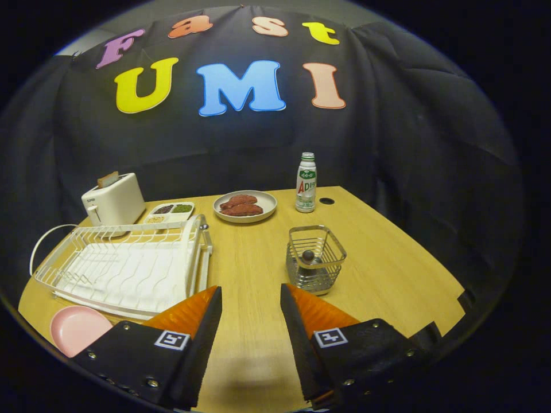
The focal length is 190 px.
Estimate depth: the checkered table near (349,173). I can't tell, because I don't see any checkered table.
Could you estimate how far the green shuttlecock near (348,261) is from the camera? I don't see any green shuttlecock in this image.
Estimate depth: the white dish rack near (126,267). The distance between the lens and the white dish rack near (126,267) is 28.9 centimeters.
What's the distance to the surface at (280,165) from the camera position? In camera coordinates, the surface at (280,165) has a depth of 79.0 centimeters.
